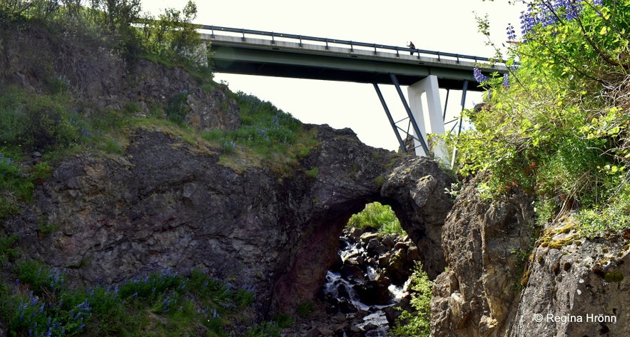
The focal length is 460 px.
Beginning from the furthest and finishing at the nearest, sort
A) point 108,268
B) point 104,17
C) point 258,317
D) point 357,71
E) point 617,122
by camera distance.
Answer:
1. point 357,71
2. point 104,17
3. point 258,317
4. point 108,268
5. point 617,122

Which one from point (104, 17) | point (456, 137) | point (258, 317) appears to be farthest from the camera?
point (104, 17)

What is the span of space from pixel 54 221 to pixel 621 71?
1097 centimetres

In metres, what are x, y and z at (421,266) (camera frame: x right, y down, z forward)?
(3.15, 2.91, 13.70)

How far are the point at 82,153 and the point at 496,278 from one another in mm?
9965

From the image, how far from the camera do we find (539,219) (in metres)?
6.57

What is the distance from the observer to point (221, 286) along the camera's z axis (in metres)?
12.5

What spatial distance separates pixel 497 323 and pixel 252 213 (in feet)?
27.9

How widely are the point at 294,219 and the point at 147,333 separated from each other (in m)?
6.37

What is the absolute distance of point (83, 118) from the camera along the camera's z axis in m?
12.9

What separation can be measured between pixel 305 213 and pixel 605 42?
10.6m

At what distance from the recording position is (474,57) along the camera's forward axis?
951 inches

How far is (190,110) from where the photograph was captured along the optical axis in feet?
52.3

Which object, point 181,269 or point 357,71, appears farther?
point 357,71

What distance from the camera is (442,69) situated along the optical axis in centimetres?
2352

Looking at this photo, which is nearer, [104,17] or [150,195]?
[150,195]

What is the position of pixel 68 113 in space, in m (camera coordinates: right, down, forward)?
(-6.65, -1.49, 12.48)

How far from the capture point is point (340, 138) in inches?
683

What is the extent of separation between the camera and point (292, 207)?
1498 centimetres

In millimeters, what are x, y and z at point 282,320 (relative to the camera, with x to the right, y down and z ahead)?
(-1002, 4629, 14117)

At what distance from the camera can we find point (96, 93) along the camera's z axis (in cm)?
1418

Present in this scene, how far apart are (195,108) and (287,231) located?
17.9 feet

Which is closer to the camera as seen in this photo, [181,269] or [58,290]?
[58,290]
